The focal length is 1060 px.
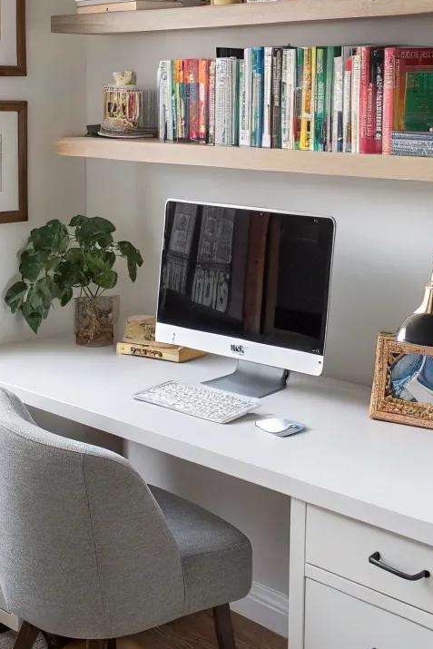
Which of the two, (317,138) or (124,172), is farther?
(124,172)

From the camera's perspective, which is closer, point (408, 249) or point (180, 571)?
point (180, 571)

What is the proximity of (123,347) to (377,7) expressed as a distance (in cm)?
117

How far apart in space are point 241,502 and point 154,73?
123 centimetres

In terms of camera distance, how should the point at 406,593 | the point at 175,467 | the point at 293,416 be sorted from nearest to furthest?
1. the point at 406,593
2. the point at 293,416
3. the point at 175,467

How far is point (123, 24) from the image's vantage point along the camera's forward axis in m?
2.78

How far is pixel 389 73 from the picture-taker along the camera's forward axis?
2227mm

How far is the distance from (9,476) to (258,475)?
0.48 m

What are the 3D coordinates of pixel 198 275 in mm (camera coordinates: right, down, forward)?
(-46, -123, 2651)

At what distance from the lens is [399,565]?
1.87m

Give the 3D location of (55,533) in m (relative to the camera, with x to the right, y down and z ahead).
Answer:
(-0.30, 0.39, 2.01)

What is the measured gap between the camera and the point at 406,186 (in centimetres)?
250

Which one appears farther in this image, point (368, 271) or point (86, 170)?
point (86, 170)

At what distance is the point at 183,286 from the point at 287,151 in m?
0.47

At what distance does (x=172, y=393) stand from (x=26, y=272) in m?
0.78

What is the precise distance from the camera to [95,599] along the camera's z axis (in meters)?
2.05

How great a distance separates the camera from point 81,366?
2.80 meters

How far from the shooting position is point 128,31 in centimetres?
280

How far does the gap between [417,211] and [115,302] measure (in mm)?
969

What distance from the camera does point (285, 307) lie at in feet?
8.13

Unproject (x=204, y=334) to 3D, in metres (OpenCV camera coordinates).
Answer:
(-0.03, 0.02, 2.64)

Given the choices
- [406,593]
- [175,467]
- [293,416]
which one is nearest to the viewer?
[406,593]

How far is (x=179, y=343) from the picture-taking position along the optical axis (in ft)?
8.87
